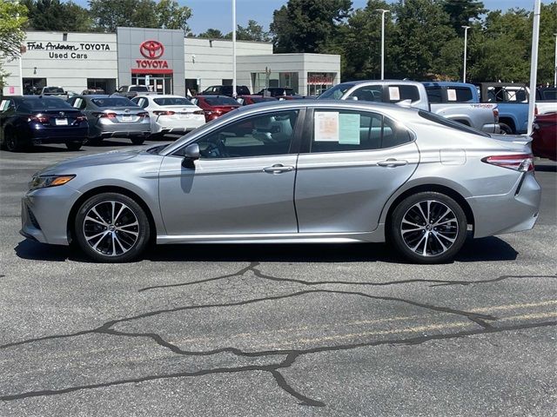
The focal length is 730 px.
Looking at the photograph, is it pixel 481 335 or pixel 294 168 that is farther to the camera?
pixel 294 168

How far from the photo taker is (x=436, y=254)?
22.9ft

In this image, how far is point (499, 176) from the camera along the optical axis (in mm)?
6934

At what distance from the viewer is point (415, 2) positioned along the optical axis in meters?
79.5

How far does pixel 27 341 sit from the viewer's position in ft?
16.4

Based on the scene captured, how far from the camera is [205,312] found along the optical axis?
18.3 feet

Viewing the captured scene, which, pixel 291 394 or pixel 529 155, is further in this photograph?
pixel 529 155

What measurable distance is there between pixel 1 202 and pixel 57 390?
7.48 meters

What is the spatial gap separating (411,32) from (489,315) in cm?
7705

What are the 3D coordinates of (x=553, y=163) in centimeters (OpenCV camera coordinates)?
(640, -105, 1694)

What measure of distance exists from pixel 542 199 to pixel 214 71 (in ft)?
198

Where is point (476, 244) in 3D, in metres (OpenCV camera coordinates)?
(2.18, 0.40, 8.02)

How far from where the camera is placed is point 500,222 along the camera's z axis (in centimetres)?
699

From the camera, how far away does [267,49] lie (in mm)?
77625

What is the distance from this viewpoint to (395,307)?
18.7ft

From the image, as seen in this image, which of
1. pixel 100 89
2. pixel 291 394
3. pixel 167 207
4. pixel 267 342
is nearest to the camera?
pixel 291 394

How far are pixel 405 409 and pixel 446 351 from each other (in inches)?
37.5

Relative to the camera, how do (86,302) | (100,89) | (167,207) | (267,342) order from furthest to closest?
(100,89), (167,207), (86,302), (267,342)

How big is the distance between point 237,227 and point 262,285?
2.70 ft

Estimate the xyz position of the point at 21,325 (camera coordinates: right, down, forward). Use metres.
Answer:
(-1.88, 0.86, 5.32)

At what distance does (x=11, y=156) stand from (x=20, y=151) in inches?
60.5

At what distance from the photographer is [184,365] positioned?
4.55m

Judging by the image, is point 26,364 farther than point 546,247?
No
